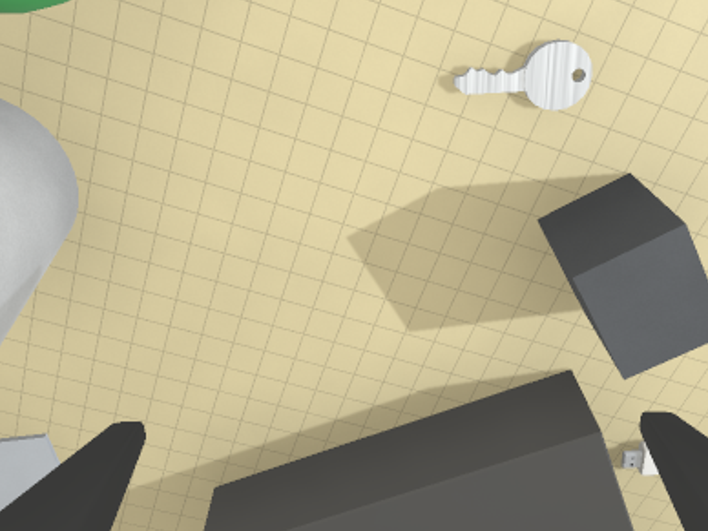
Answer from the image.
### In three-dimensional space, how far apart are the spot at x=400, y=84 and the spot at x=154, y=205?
3.4 inches.

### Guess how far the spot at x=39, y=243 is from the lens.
6.7 inches.

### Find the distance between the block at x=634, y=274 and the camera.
6.8 inches.

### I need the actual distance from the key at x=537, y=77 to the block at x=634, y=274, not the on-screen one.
2.4 inches.

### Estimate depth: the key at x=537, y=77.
7.1 inches.

